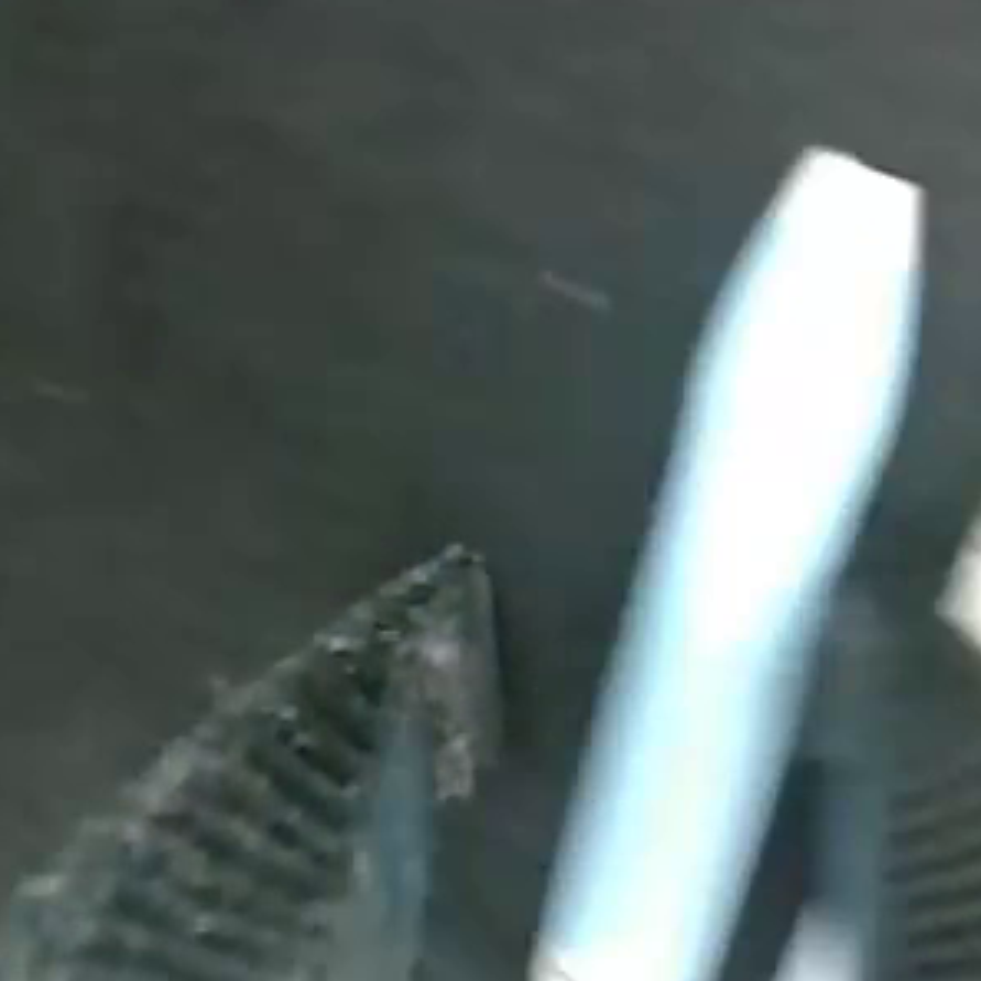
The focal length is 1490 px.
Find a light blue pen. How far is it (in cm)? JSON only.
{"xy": [800, 364], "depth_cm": 12.4}
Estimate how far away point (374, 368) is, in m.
0.127
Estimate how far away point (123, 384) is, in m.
0.127
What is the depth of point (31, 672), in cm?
13.5
